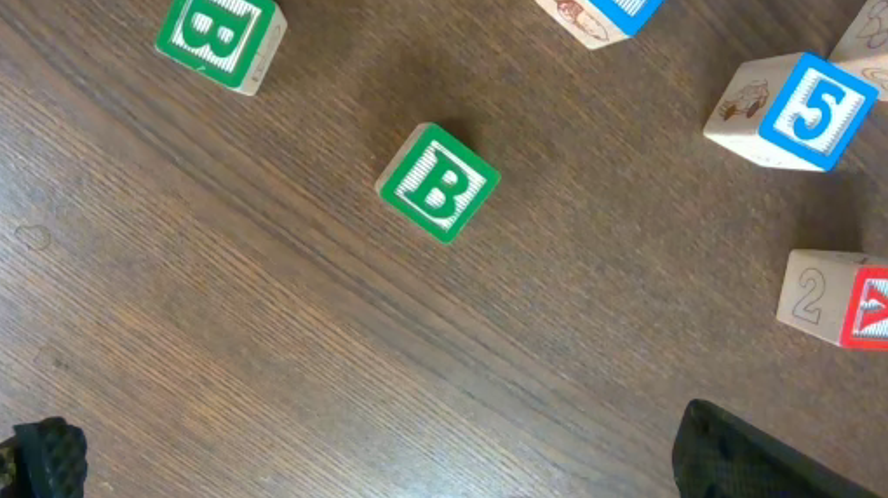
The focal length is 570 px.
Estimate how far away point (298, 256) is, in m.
0.223
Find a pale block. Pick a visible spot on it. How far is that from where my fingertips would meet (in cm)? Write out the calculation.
Where the fingertips would meet: at (357, 448), depth ≈ 9.5 cm
Pale block: at (793, 107), depth ≈ 18.3 cm
Ahead = object depth − fingertip depth = 18.3 − 9.5 = 8.8 cm
Right of the fingertips ≈ 14.2 cm
Down from the fingertips ≈ -8.0 cm
Total distance = √(ahead² + right² + down²) = √(8.8² + 14.2² + (-8.0)²) = 18.5 cm
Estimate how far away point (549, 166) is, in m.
0.217
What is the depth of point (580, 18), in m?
0.191
